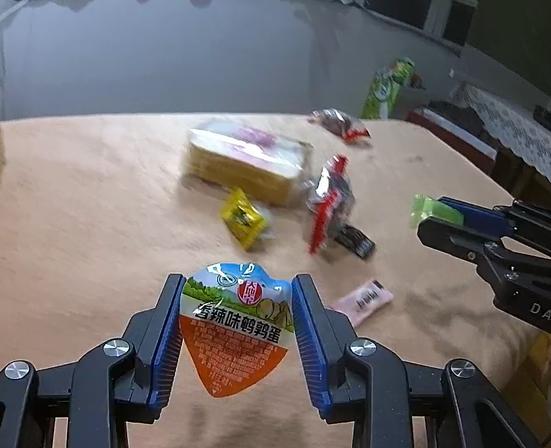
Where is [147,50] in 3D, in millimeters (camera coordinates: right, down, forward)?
(-287, -397, 665)

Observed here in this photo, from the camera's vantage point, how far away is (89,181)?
0.260 metres

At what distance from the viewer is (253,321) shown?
0.107m

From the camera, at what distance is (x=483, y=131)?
108.0cm

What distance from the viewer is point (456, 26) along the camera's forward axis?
1.798 metres

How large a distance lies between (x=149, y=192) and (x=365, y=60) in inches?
36.98

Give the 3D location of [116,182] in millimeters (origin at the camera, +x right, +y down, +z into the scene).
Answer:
(-136, -34, 269)

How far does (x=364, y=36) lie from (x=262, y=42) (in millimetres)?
348

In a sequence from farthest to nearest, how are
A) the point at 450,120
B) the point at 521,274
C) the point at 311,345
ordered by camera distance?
the point at 450,120 → the point at 521,274 → the point at 311,345

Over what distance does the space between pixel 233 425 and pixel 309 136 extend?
366 millimetres

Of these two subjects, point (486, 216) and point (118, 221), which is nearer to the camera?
point (486, 216)

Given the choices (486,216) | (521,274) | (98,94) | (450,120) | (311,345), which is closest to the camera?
(311,345)

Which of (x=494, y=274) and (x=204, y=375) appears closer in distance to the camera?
(x=204, y=375)

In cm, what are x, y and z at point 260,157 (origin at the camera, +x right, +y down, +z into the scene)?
(-1.2, -5.7, 29.3)

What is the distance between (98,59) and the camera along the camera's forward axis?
2.047 ft

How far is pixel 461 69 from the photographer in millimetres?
1123

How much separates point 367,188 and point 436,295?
0.495 ft

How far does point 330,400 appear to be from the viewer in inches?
2.72

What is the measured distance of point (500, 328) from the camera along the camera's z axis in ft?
0.785

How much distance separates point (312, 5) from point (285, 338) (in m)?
0.909

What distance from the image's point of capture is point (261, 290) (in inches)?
4.40

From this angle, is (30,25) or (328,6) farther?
(328,6)

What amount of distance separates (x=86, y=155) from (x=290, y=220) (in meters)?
0.203
